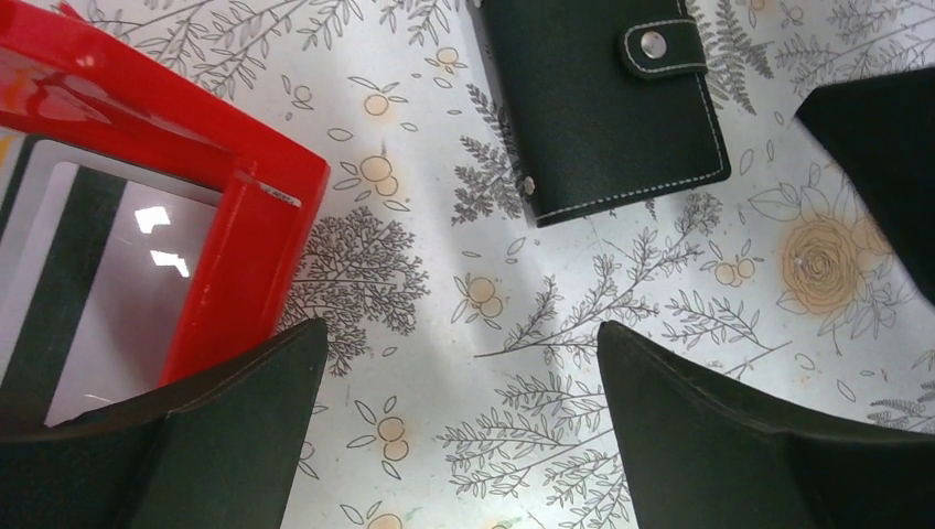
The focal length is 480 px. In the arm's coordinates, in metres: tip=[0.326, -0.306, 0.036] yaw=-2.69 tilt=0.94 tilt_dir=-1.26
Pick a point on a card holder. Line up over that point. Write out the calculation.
Card holder: pixel (599, 60)
Spot straight below the gripper: (449, 323)
Offset right in the image ≈ 0.051 m
Offset up in the image ≈ 0.096 m
Image right, in the arm's axes = (cos(yaw), sin(yaw)) = (cos(-2.69), sin(-2.69)) = (-0.900, -0.436)
Image up, in the arm's axes = (-sin(yaw), cos(yaw)) = (0.436, -0.900)
Move = offset right × image right + offset up × image up = 0.051 × (-0.900, -0.436) + 0.096 × (0.436, -0.900) = (-0.004, -0.109) m
Goal = tip + move = (0.326, -0.306) + (-0.004, -0.109) = (0.322, -0.415) m
Length of the move = √((-0.004)² + (-0.109)²) = 0.109 m
Lined up before the move (within 0.02 m)? 0.109 ≥ 0.02, so no
